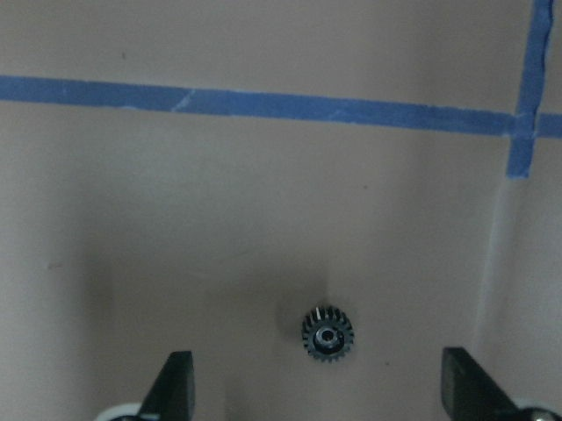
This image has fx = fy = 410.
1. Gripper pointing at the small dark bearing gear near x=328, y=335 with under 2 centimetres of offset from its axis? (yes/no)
yes
